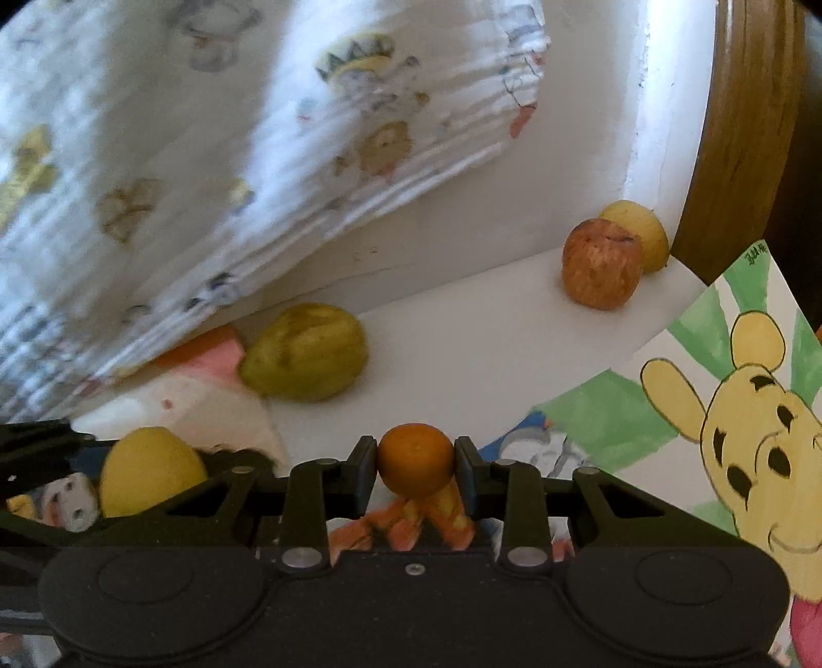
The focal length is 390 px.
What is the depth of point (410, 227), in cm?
23.6
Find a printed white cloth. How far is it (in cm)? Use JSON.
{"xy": [184, 149], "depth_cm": 12.9}
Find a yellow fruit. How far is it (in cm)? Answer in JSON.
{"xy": [640, 221], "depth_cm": 25.6}
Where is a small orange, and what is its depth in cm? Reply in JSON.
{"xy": [415, 455], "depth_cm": 13.3}
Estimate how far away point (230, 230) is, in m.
0.164
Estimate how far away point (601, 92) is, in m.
0.222
